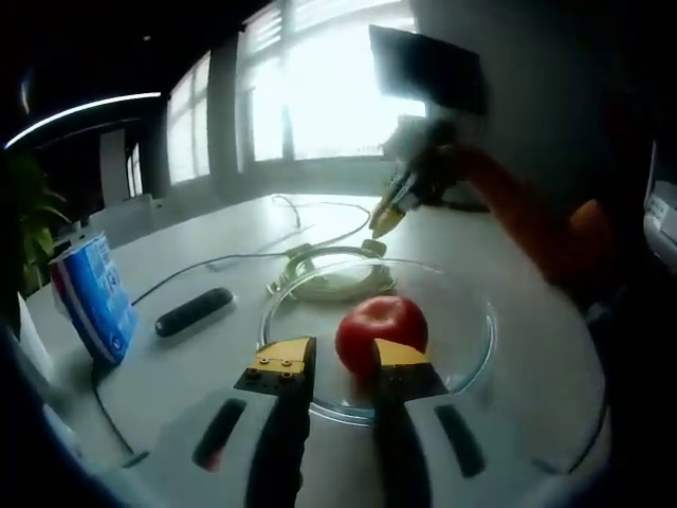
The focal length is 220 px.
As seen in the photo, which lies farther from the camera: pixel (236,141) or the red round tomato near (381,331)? pixel (236,141)
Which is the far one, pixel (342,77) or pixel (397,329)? pixel (342,77)
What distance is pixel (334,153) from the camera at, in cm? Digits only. 155.4
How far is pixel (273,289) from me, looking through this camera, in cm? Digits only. 29.7
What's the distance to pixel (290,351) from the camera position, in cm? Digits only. 9.3
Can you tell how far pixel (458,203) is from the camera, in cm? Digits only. 75.6
